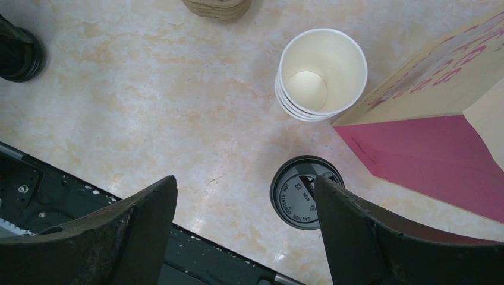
Prompt: Compute the distance along the gripper's forward axis from the finger tips to the lid.
Response: 73mm

Prompt: For alignment with the lid, is a rightward move of the end effector required? Reply YES or NO.
Response: YES

